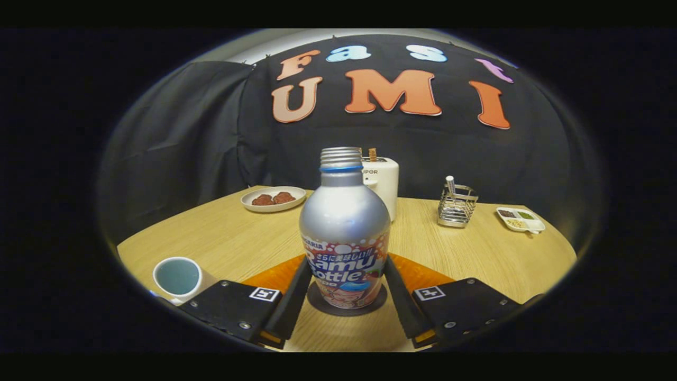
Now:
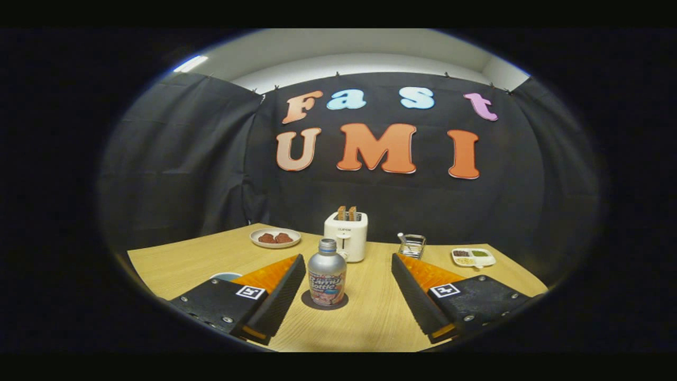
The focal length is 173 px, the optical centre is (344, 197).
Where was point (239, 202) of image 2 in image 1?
[235, 166]
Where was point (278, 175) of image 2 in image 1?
[277, 130]
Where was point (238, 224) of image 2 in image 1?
[236, 190]
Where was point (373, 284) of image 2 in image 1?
[416, 254]
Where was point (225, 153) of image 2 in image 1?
[215, 117]
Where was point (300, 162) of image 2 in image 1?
[301, 111]
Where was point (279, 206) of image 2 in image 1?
[282, 166]
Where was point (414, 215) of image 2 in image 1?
[443, 165]
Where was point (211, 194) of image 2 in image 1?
[203, 163]
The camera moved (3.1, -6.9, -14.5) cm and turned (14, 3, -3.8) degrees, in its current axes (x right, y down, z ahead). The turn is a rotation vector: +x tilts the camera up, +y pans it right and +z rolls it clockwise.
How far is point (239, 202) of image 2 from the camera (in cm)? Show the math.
Match in image 1: (235, 166)
Lens distortion: too large to triangulate
Depth ≈ 100.8 cm
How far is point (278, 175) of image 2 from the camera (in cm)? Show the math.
Match in image 1: (277, 130)
Lens distortion: too large to triangulate
Depth ≈ 105.5 cm
